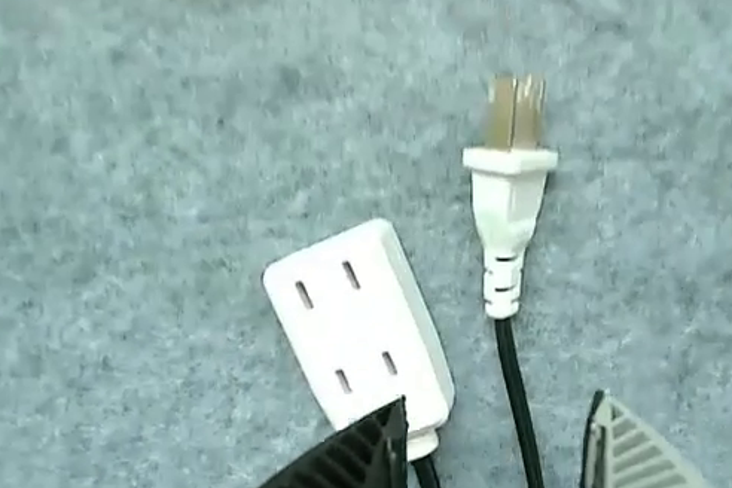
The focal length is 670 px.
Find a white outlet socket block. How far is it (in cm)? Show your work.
Location: (348, 307)
Opposite edges: (307, 376), (431, 323)
Apparent size = √((431 - 307)² + (376 - 323)²) = 135 px
Actual size ≈ 3.2 cm
Distance from the camera = focal length × actual size / apparent size = 670 × 3.2 / 135 = 15.9 cm
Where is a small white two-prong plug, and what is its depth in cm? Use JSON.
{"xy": [511, 167], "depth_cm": 15.1}
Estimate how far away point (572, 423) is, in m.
0.175
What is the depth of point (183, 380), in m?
0.176
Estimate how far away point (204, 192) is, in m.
0.167
